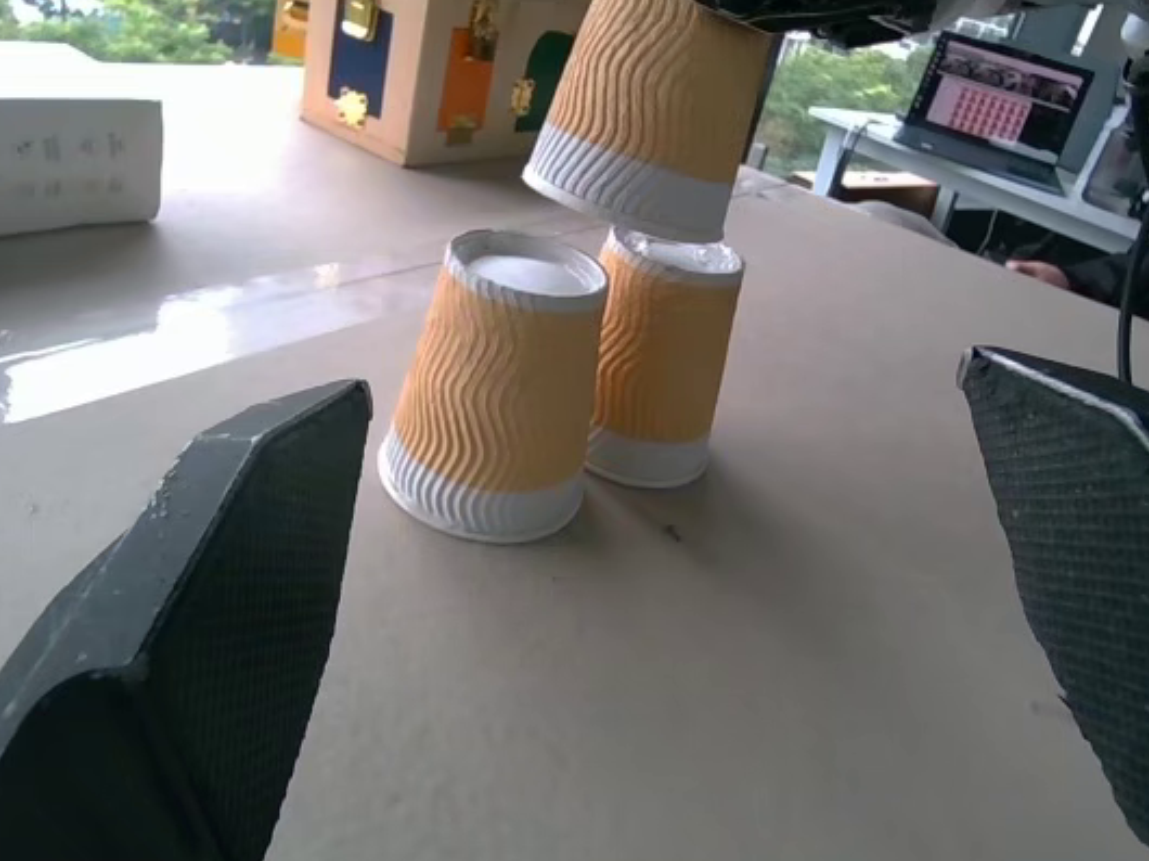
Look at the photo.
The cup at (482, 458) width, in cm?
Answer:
Around 5.9 cm across.
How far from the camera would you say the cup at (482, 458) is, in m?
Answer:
The camera is 0.272 m from the cup at (482, 458).
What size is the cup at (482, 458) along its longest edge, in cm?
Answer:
Around 10.2 cm, longest side.
